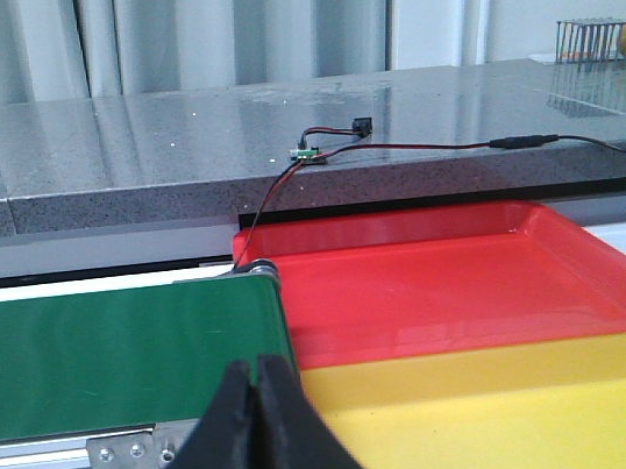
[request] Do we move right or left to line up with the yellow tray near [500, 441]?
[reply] Pretty sure it's right.
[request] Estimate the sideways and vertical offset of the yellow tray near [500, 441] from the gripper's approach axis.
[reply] It's 14.7 cm to the right and 16.1 cm down.
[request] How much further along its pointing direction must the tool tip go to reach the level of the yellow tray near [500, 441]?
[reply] It's 18.8 cm.
